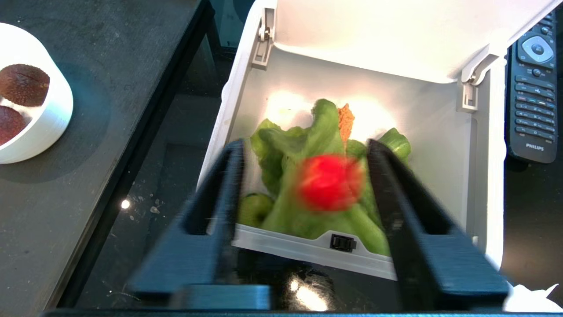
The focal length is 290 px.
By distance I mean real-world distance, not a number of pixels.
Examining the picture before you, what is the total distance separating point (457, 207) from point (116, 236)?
0.853 ft

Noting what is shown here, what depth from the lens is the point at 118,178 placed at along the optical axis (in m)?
0.255

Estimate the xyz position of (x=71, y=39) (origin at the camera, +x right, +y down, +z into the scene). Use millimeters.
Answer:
(-215, -125, 288)

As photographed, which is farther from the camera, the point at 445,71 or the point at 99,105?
the point at 99,105

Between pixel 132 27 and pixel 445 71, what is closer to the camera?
pixel 445 71

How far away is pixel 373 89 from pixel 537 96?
0.183 meters

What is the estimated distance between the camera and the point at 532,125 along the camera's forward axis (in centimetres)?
27.5

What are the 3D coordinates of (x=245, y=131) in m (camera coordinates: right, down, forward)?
(-0.031, -0.026, 0.241)

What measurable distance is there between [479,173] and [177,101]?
25.5 cm

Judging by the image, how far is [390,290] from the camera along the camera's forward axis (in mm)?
245

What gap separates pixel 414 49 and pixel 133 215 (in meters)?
0.253

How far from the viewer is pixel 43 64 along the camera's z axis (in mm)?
244

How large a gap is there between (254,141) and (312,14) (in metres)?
0.118

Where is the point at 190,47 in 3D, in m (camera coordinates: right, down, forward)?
(-0.098, -0.122, 0.302)

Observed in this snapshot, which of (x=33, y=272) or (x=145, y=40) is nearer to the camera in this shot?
(x=33, y=272)

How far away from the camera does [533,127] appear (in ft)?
0.906

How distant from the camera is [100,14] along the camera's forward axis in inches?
11.76

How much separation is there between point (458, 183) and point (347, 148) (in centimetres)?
9.6

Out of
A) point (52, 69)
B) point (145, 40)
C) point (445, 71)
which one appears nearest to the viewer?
point (445, 71)

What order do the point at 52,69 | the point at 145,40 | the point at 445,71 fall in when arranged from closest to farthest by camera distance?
the point at 445,71 → the point at 52,69 → the point at 145,40

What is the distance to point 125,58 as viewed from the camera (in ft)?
0.935

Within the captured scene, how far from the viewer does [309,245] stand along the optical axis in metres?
0.141

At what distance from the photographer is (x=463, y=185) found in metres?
0.167
